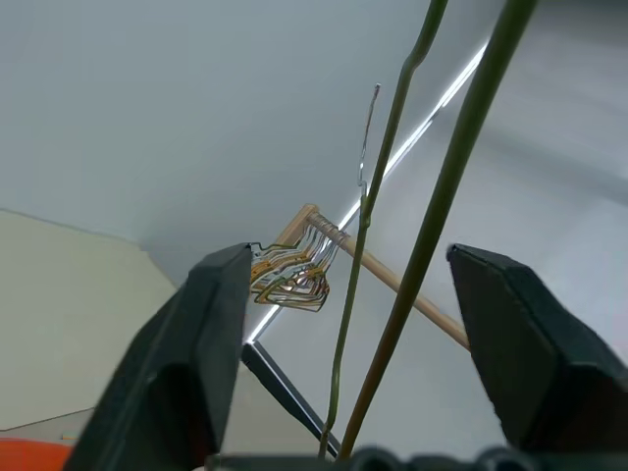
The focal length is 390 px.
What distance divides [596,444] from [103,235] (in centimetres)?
85.1

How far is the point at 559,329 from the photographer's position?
0.215 feet

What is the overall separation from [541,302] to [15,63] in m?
0.652

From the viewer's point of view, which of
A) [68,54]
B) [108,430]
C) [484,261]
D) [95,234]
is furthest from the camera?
[95,234]

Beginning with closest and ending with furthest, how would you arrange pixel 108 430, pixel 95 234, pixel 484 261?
pixel 108 430 → pixel 484 261 → pixel 95 234

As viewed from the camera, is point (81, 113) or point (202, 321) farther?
point (81, 113)

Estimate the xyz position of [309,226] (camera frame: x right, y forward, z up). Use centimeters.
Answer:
(-0.7, 84.8, 2.6)

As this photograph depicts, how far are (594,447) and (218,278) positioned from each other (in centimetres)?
7.2

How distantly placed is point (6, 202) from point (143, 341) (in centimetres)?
68.8

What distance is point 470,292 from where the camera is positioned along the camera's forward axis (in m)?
0.092

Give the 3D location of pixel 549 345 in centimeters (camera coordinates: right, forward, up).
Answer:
(4.0, 6.4, -1.8)

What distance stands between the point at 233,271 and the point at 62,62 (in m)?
0.618

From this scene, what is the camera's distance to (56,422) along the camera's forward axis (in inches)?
14.14

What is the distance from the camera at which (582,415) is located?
6.5cm

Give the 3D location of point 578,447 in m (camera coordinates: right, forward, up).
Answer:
(0.046, 0.065, -0.036)

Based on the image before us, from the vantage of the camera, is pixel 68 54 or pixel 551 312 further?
pixel 68 54

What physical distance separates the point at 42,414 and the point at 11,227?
37.8cm

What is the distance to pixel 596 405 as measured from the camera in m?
0.062

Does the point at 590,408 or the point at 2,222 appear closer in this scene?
the point at 590,408

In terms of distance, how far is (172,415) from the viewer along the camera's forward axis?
0.067m

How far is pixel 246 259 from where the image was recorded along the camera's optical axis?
10.0cm

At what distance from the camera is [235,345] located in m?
0.083

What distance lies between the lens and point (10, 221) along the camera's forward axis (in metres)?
0.613
